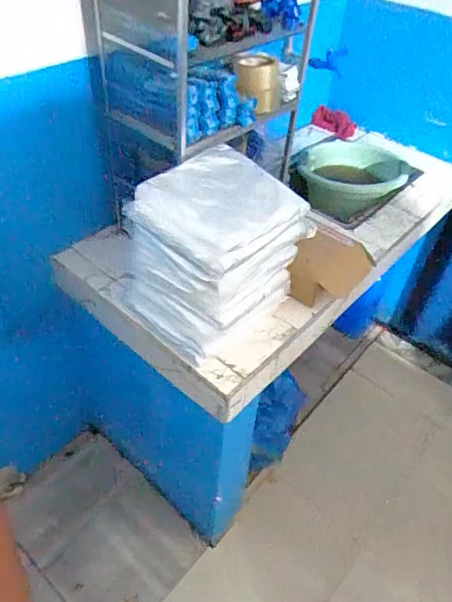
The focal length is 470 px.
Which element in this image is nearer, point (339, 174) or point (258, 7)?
point (258, 7)

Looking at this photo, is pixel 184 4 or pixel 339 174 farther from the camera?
pixel 339 174

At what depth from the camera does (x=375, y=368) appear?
195.2 cm

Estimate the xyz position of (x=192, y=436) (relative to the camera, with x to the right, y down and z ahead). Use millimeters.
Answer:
(-108, 441, 1511)

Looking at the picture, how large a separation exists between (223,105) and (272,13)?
0.194 meters

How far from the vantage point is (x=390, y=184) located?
1354mm

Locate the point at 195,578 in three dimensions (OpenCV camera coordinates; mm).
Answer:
(-93, 841, 1410)

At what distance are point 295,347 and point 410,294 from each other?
1.096m

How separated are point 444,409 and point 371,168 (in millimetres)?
1038

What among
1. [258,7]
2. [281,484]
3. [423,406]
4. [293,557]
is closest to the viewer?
[258,7]

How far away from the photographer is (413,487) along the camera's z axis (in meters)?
1.763

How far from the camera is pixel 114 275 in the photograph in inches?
40.43

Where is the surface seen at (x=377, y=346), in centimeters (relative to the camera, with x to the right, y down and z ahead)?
(64.3, 19.3, 198.0)

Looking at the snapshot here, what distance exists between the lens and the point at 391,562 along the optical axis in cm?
156.5

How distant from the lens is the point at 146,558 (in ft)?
4.822

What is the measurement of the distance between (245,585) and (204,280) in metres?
1.064

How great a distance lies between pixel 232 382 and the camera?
893 millimetres

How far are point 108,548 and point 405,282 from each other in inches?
56.89

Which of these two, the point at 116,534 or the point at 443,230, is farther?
the point at 443,230

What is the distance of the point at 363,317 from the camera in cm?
196.9

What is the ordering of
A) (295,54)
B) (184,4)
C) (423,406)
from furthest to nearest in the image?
1. (423,406)
2. (295,54)
3. (184,4)

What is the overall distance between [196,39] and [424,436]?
1.682 m

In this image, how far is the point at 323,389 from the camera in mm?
1869
